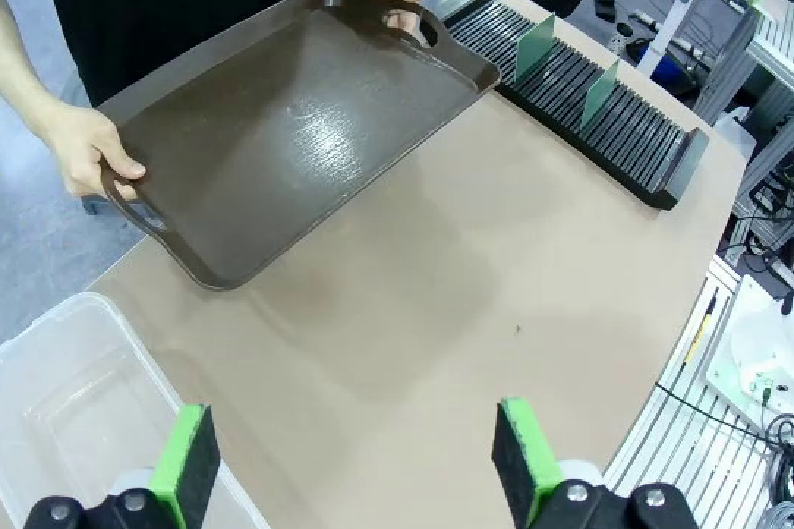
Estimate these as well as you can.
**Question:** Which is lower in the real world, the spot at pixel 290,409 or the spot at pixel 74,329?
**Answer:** the spot at pixel 290,409

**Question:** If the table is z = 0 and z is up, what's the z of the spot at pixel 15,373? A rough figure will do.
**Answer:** around 8 cm

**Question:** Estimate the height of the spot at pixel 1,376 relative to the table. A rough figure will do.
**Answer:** around 9 cm

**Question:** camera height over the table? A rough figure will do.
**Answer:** around 56 cm

